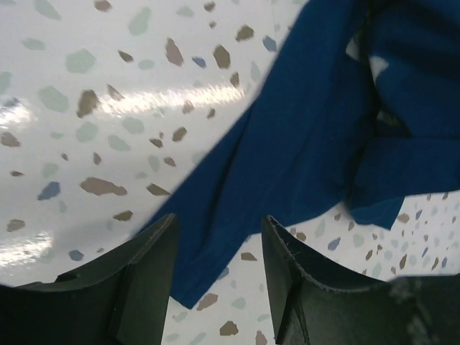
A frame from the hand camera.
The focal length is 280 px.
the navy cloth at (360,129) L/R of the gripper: Right.
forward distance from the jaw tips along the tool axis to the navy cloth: 14.6 cm.
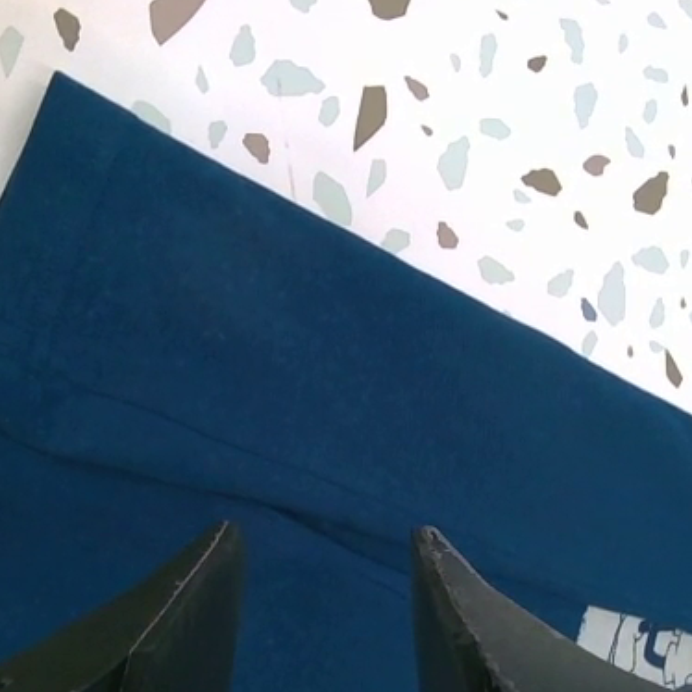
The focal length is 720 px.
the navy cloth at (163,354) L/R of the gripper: Left.
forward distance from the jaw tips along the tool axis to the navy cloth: 9.3 cm.
